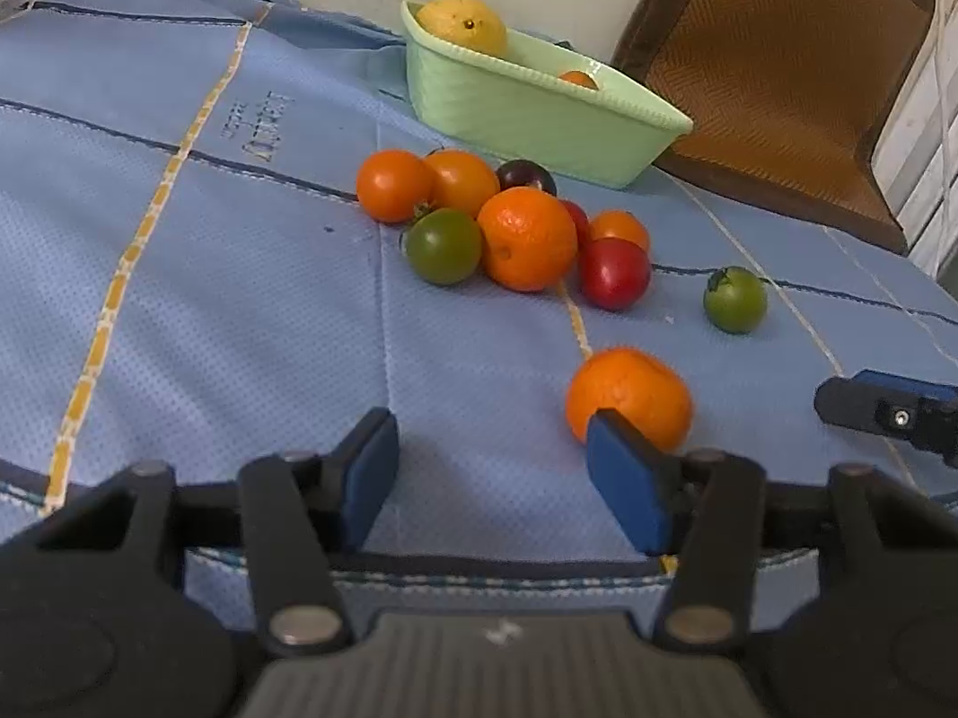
In this photo, the way the orange at pixel (622,380) must go, left or right, to reach the big yellow fruit at pixel (468,23) is left.
Camera depth of the orange at pixel (622,380) relative to the big yellow fruit at pixel (468,23): closer.
The pale green basket at pixel (513,108) is the target; the vertical direction the orange at pixel (622,380) needs to travel in the image is up.
Moving the big yellow fruit at pixel (468,23) over to the small red fruit at pixel (612,266) requires a horizontal shift in the frame to the right.
